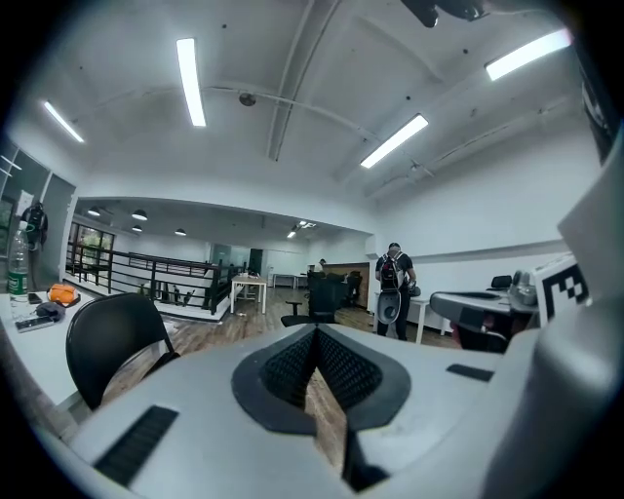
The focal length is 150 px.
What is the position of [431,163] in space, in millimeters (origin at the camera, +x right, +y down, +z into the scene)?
(2295, -1720, 2148)

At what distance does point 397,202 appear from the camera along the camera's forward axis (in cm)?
327.8

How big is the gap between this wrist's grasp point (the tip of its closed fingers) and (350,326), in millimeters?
3134

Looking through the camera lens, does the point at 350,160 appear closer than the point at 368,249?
Yes

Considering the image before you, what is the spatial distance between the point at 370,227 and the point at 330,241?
87.42 inches

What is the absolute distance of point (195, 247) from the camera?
4.527m

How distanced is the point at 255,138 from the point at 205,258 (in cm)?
434.6

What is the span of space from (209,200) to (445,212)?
4.542 metres

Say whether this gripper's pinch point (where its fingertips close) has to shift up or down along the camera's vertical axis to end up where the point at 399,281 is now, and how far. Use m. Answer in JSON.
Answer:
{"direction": "down", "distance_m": 0.337}

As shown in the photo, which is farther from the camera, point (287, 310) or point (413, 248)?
point (287, 310)

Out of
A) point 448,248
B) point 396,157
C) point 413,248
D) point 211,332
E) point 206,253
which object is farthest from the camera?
point 206,253

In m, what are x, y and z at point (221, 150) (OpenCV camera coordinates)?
(-1.989, -2.208, 2.538)

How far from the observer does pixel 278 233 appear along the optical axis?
5.303 metres

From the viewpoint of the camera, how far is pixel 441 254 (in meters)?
2.263

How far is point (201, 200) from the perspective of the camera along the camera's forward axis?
239.1 centimetres

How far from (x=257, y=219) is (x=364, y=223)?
3.619 meters

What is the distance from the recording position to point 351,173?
2.977 metres

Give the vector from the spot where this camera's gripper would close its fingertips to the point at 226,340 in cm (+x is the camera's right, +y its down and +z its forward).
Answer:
(-121.2, 119.1, 158.9)

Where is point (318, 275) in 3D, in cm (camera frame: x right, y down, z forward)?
(11.7, 53.8, 329.0)

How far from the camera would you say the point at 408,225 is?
117.02 inches

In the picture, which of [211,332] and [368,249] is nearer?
[211,332]

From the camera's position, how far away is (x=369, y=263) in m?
4.127

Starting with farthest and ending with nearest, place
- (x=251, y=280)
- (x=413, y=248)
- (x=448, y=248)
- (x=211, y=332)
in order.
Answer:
(x=251, y=280), (x=413, y=248), (x=448, y=248), (x=211, y=332)

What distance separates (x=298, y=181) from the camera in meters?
3.128

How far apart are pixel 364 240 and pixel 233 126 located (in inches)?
173.52

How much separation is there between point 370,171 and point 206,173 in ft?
11.747

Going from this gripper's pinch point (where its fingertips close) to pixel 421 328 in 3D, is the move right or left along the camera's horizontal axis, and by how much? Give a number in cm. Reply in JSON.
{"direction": "right", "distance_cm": 152.2}
